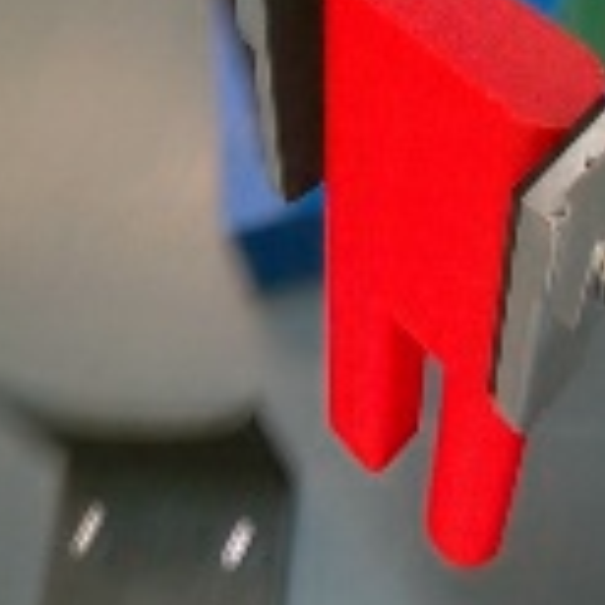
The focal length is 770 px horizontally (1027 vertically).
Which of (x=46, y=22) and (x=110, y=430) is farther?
(x=46, y=22)

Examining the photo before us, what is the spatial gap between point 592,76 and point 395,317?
5.4 centimetres

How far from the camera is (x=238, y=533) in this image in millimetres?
360

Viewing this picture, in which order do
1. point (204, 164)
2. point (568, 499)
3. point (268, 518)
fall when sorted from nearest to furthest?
point (568, 499), point (268, 518), point (204, 164)

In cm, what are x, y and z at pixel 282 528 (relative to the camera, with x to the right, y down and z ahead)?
(-0.9, 8.0, 35.8)

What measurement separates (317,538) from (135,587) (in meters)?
0.088

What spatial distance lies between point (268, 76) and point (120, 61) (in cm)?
37.1

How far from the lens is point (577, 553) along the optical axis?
12.97 inches

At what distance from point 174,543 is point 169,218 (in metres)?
0.142

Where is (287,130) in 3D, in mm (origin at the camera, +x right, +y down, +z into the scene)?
(-2, -24, 148)

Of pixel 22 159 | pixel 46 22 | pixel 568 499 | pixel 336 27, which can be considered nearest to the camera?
pixel 336 27

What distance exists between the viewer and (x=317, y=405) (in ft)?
1.257

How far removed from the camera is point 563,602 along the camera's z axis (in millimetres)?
324

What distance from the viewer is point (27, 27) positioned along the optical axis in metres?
0.516

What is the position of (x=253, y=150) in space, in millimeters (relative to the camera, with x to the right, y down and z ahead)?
(-23, -54, 382)

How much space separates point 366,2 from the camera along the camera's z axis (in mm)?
128

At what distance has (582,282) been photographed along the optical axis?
0.108 metres

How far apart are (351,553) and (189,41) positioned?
0.259 metres

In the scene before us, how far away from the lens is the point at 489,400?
140 millimetres

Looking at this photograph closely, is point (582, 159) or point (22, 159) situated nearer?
point (582, 159)

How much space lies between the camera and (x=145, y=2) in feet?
1.647

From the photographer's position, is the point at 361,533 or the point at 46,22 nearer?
the point at 361,533

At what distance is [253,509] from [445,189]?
25.7 centimetres
